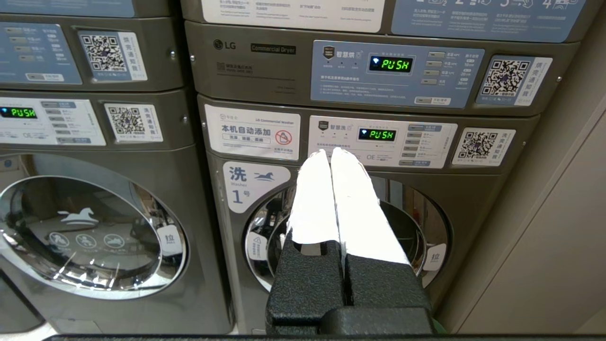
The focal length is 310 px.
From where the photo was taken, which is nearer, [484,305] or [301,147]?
[301,147]

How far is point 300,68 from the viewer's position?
1.738 feet

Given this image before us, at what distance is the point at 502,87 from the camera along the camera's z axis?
54.3 cm

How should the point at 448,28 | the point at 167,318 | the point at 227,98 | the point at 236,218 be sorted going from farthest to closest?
the point at 167,318, the point at 236,218, the point at 227,98, the point at 448,28

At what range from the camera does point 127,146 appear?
0.661m

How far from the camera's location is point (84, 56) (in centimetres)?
55.0

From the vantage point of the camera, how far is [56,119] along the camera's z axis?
2.015 ft

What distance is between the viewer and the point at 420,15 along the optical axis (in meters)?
0.471

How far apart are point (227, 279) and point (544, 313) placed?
3.190 ft

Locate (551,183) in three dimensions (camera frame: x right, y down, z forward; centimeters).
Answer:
(53.4, 3.0, 66.7)

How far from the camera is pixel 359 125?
584 mm

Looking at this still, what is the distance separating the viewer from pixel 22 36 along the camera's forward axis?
1.721 feet

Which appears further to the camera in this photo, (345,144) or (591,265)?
(591,265)

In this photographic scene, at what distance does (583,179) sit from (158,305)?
1206mm

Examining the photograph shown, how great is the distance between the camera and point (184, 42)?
1.916 feet

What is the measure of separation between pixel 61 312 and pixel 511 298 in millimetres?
1429

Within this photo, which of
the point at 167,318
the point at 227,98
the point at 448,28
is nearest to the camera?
the point at 448,28

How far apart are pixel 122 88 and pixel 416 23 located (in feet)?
1.761

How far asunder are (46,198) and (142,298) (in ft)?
1.357

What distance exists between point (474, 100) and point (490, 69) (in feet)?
0.181

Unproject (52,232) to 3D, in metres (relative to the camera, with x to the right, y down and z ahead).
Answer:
(-0.677, 0.169, 0.821)

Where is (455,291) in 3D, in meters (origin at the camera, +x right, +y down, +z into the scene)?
(0.459, 0.370, 0.942)

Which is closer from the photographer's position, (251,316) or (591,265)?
(591,265)
